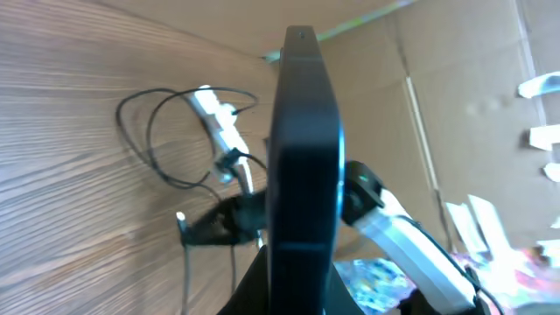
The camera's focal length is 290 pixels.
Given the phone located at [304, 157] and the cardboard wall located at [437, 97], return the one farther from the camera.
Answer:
the cardboard wall
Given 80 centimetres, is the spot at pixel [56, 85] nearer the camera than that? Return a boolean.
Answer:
true
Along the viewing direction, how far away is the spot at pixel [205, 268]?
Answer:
about 55.8 centimetres
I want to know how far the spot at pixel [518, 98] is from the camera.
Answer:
about 82.4 centimetres
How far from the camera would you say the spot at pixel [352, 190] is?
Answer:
about 37.3 centimetres
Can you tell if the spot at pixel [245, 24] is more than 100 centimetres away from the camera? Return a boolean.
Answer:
false
